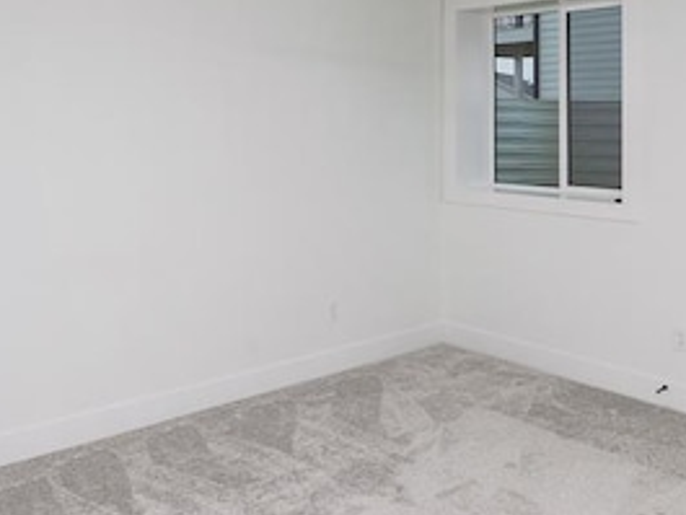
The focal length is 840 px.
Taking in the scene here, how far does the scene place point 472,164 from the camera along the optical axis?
5583mm

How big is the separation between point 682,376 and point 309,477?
2.10m

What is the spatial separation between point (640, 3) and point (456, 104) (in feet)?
4.46

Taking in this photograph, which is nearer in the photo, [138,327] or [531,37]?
[138,327]

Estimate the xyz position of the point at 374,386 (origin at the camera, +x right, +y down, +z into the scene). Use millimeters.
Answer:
(170, 720, 4836)

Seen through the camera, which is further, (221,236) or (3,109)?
(221,236)

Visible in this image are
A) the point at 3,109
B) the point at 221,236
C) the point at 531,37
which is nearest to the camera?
the point at 3,109

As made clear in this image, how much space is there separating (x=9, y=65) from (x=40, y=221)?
2.32ft

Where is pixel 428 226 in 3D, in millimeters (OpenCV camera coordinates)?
(560, -216, 5591)

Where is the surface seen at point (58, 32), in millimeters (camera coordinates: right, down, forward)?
(-1300, -1030, 3739)

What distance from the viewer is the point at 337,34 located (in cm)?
491

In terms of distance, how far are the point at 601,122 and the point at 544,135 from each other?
1.64 ft

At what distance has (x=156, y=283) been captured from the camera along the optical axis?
4.26 metres

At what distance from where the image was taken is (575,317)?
16.2 ft

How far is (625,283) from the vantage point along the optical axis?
4668 millimetres

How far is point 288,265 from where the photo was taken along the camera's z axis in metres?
4.84

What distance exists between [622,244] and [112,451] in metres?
2.86

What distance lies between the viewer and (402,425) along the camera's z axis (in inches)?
167

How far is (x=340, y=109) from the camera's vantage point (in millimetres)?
4987

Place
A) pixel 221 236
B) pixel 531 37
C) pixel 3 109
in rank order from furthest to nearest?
pixel 531 37
pixel 221 236
pixel 3 109

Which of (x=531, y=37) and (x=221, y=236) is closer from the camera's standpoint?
(x=221, y=236)

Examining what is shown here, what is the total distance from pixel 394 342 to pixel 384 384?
600 millimetres

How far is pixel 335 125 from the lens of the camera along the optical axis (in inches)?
196
